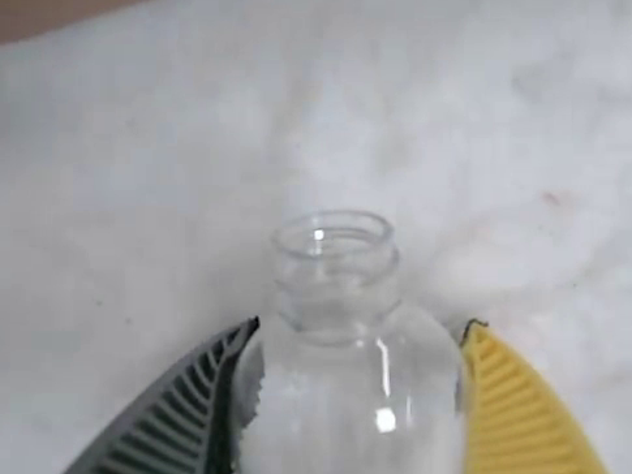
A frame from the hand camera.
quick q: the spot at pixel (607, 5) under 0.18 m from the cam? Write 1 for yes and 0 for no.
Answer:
1
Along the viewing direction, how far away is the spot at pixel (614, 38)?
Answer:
Depth: 0.121 m.
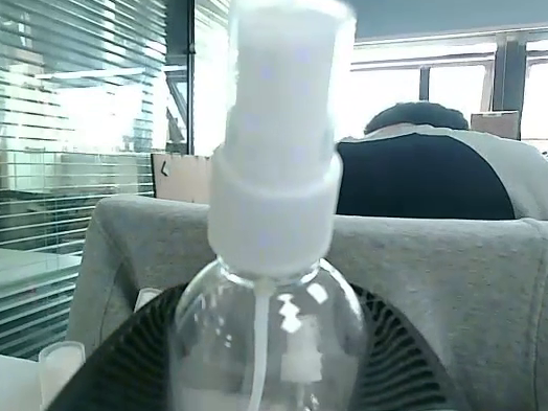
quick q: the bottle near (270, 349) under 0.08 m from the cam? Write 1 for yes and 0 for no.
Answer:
0
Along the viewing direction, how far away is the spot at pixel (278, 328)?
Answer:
Depth: 0.098 m.
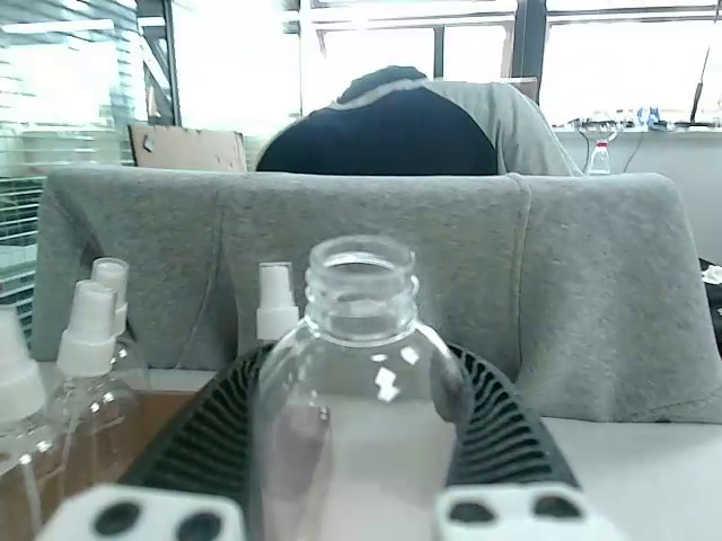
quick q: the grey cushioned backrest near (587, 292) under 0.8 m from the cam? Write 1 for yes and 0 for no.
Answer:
1
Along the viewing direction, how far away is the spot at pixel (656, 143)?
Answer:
Depth: 2.427 m.
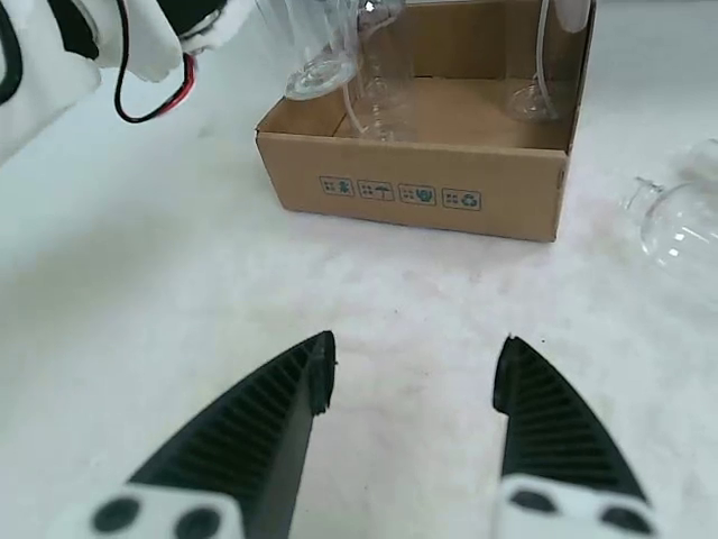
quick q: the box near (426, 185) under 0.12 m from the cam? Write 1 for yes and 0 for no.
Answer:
0
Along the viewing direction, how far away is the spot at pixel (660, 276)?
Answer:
Depth: 0.240 m.
